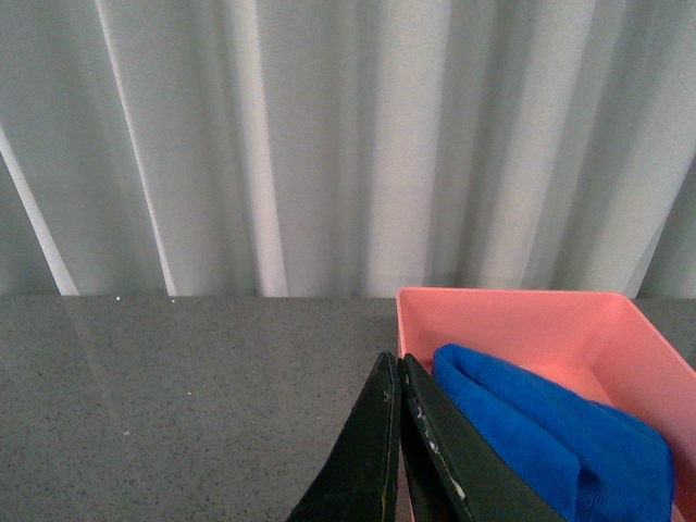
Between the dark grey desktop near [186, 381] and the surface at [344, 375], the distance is 0.180 meters.
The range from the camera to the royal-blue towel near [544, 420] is 0.360 meters.
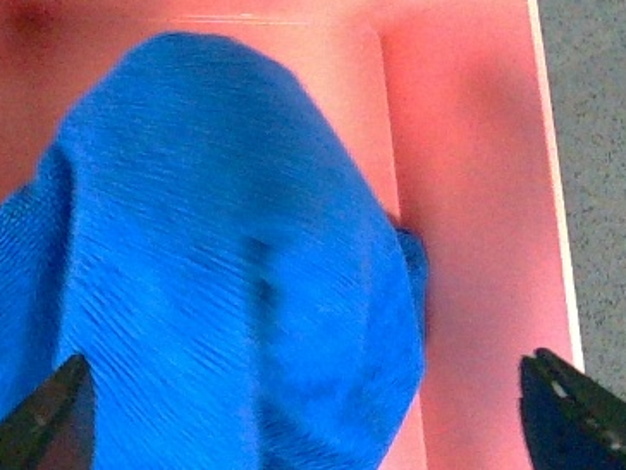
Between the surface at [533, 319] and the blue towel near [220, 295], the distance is 0.139 meters.
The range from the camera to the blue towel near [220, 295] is 0.189 meters.
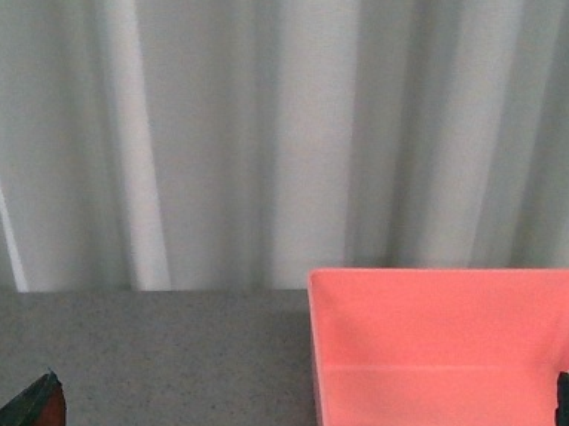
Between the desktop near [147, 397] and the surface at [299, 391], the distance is 0.136 meters.
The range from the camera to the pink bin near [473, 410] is 0.508 meters.
